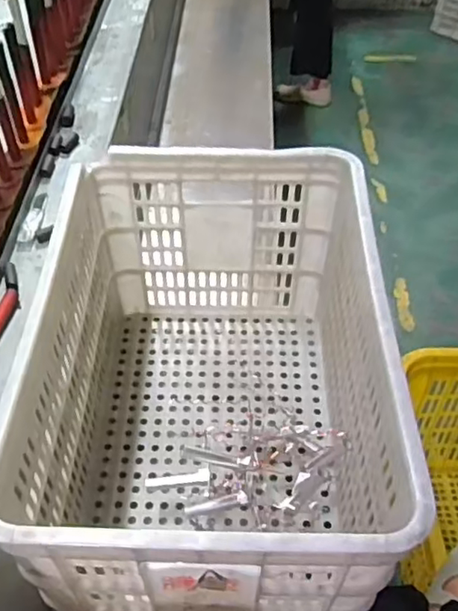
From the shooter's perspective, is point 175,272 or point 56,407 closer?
point 56,407

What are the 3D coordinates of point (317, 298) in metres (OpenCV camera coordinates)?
(0.139, -0.005, 0.954)

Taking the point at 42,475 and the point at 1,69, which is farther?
the point at 1,69

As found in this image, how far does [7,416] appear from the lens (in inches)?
19.49

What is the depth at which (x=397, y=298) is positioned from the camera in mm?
2226

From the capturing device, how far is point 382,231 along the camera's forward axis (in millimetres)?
2538

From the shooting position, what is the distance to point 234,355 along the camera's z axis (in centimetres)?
91.3

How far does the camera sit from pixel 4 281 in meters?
0.760

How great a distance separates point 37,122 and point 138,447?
0.568 m

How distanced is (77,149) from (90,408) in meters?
0.461

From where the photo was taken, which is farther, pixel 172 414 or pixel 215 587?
pixel 172 414

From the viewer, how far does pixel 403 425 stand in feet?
1.596

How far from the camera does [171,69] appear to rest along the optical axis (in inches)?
66.31

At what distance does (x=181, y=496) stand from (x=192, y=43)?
1.465 m

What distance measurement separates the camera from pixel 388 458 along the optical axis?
50.3 centimetres

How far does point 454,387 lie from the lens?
1431mm

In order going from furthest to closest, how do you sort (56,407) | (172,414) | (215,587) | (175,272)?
(175,272) > (172,414) > (56,407) > (215,587)

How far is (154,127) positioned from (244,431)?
90.0 cm

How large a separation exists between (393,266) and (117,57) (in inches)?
56.37

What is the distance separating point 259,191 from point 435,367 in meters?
0.778

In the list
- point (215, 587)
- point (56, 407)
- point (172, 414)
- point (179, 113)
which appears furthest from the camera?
point (179, 113)

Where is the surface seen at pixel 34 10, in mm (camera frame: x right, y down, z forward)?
(-314, -464, 1033)

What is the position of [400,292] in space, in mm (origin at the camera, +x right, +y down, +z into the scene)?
(628, -34, 2222)
